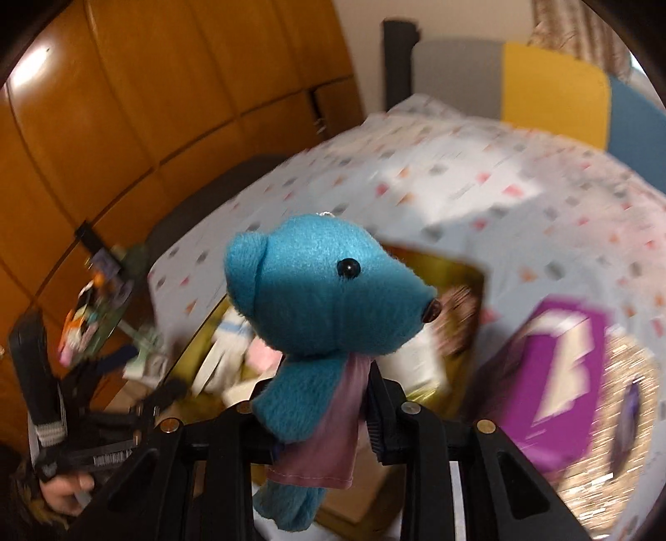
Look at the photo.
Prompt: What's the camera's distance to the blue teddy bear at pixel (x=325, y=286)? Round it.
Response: 8 cm

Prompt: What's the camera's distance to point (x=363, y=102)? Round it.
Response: 121 cm

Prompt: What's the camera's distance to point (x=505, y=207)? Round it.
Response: 34 cm

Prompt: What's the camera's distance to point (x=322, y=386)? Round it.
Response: 8 cm

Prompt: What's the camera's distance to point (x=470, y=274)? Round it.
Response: 24 cm

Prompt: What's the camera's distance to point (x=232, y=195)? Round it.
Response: 65 cm

